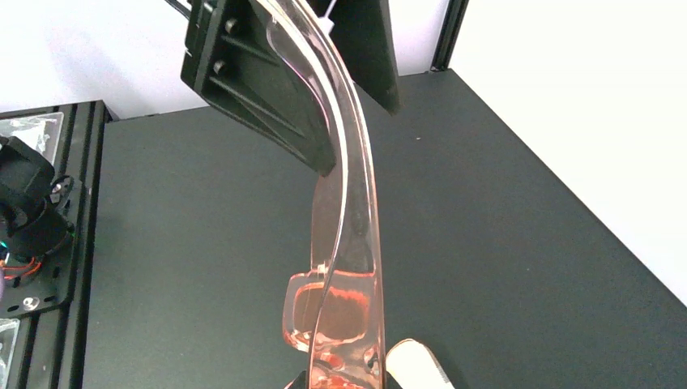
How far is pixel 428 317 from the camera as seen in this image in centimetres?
42.4

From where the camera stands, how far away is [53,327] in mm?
388

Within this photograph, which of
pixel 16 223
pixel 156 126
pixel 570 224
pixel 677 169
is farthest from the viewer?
pixel 156 126

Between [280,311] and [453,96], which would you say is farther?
[453,96]

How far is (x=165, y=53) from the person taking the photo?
626mm

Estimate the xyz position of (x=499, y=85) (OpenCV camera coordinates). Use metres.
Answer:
(0.315, -0.217, 0.688)

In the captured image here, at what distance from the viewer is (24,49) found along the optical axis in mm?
556

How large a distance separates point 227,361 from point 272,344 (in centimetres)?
5.0

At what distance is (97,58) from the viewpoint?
596 mm

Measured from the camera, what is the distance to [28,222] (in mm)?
384

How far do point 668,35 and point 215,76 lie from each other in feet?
1.813

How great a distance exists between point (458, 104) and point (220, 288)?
0.568 metres

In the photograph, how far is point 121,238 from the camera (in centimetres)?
46.6

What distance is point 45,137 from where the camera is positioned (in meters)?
0.575

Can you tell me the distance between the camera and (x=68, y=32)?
55.4 cm

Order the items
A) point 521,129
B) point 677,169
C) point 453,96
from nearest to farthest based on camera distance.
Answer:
point 677,169 → point 521,129 → point 453,96

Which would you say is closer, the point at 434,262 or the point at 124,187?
the point at 434,262

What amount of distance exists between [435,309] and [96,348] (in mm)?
387

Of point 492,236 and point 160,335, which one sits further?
point 492,236

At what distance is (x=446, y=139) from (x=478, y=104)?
145 mm

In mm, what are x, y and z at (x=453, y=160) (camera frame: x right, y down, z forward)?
(196, -60, 604)

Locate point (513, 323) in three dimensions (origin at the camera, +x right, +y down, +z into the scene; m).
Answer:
(0.212, 0.156, 0.425)

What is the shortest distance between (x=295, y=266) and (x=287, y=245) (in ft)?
0.108
